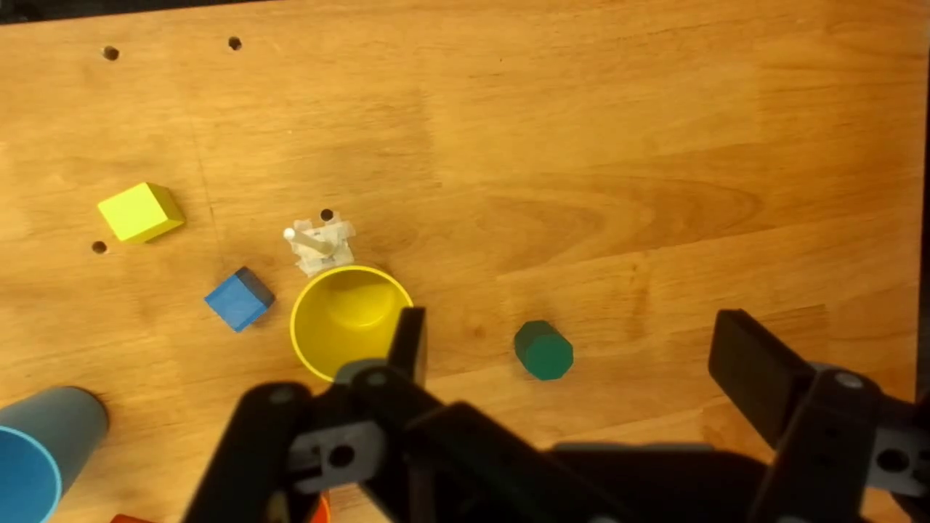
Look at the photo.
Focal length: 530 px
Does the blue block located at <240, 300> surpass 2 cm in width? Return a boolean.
true
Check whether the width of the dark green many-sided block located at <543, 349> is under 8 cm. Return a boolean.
true
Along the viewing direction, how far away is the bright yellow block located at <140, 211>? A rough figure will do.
35 cm
